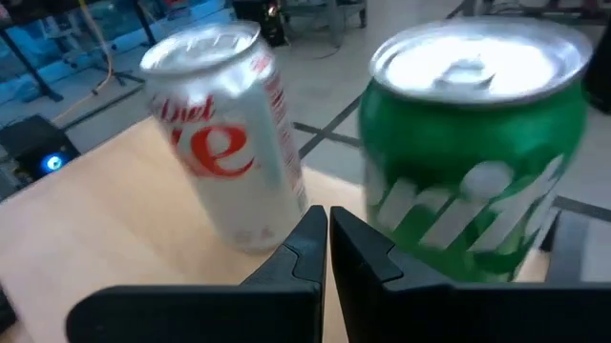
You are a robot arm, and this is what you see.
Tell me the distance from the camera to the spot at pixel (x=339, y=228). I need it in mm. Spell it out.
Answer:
Eighty-seven millimetres
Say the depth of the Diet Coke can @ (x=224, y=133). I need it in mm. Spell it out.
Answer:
One hundred thirty-six millimetres
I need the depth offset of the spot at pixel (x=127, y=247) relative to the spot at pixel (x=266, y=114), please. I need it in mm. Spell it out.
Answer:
Seventy-seven millimetres
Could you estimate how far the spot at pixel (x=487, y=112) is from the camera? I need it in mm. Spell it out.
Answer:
Seventy-six millimetres
